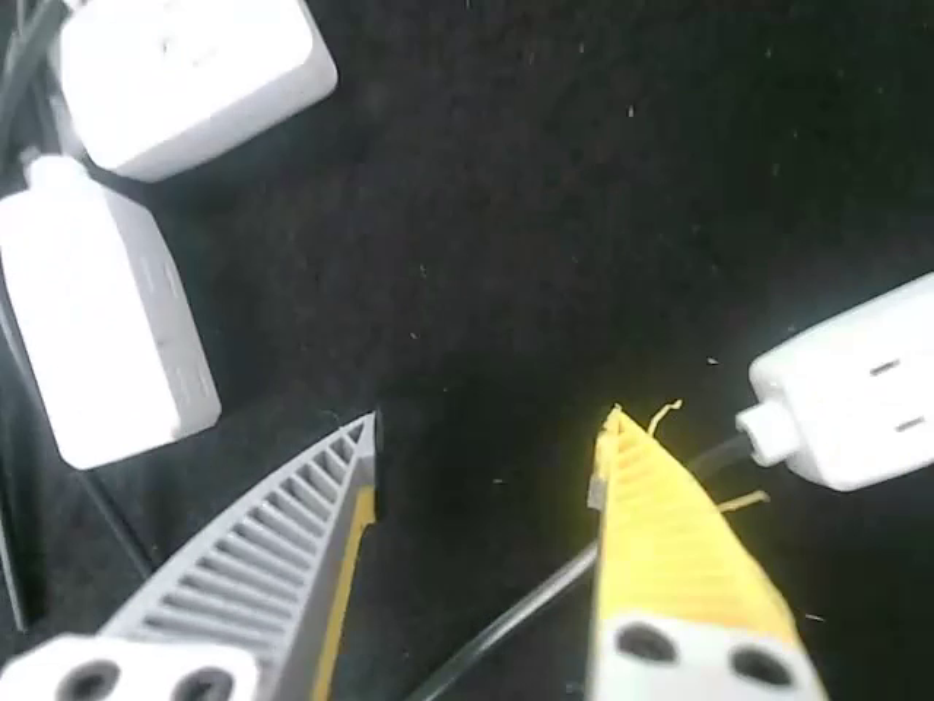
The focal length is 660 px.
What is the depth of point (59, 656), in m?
0.070
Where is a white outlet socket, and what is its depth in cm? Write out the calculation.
Location: (861, 400)
Endpoints: (822, 323), (893, 478)
Size in pixels = √((893 - 822)² + (478 - 323)²) = 170 px
Real size ≈ 3.3 cm
Distance from the camera = focal length × real size / size in pixels = 660 × 3.3 / 170 = 12.8 cm
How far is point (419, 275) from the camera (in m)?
0.146
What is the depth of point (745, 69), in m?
0.147
